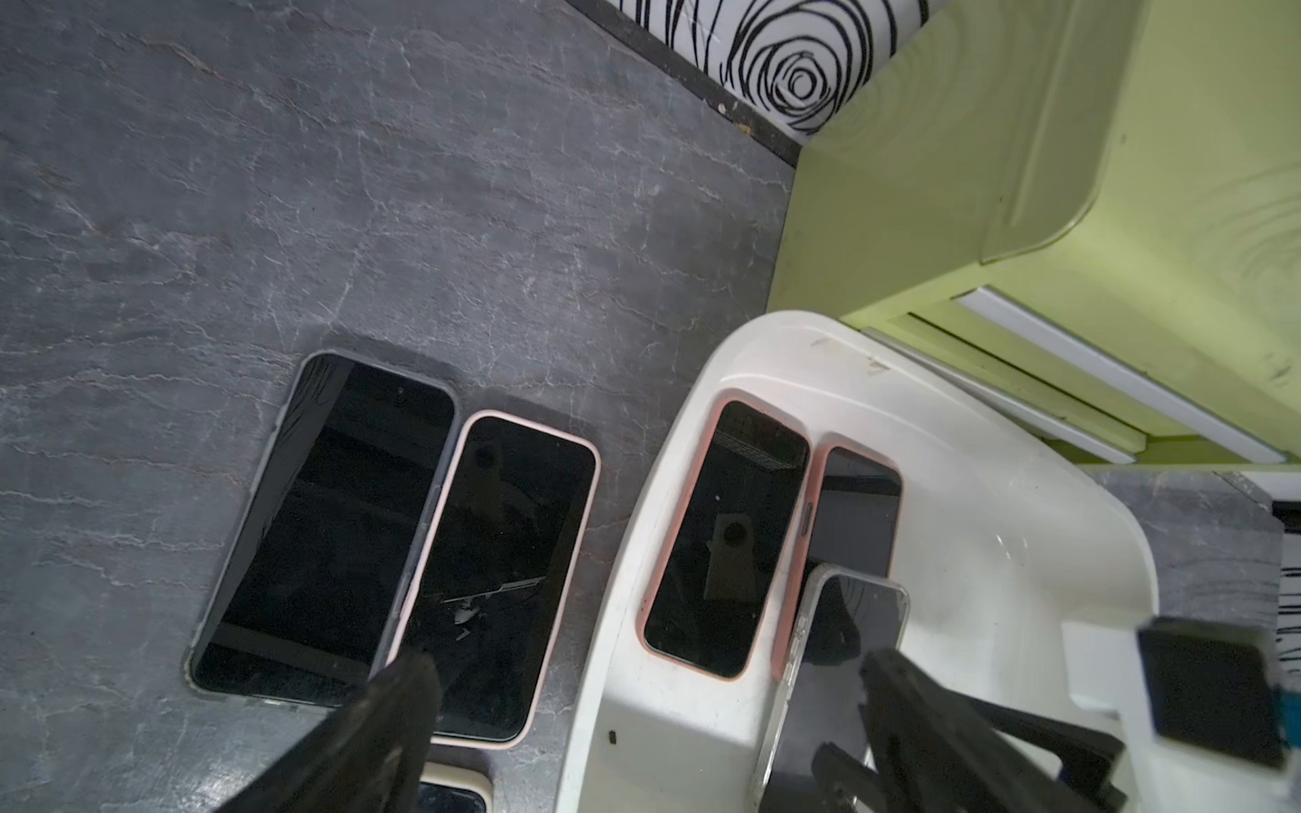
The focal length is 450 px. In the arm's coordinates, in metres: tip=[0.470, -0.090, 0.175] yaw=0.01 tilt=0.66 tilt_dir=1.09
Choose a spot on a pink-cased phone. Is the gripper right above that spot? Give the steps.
Pink-cased phone: at (485, 413)
Going straight down, the gripper lands at: (544, 544)
Offset right in the image ≈ -0.032 m
Offset up in the image ≈ 0.065 m
Image right, in the arm's axes = (cos(yaw), sin(yaw)) = (cos(0.01), sin(0.01)) = (1.000, 0.010)
Image up, in the arm's axes = (-sin(yaw), cos(yaw)) = (-0.010, 1.000)
Move = offset right × image right + offset up × image up = -0.032 × (1.000, 0.010) + 0.065 × (-0.010, 1.000) = (-0.033, 0.065) m
Target = tip + move = (0.470, -0.090) + (-0.033, 0.065) = (0.437, -0.025) m
Length of the move = √((-0.033)² + 0.065²) = 0.073 m
Lined up (within 0.02 m)? 0.073 ≥ 0.02, so no
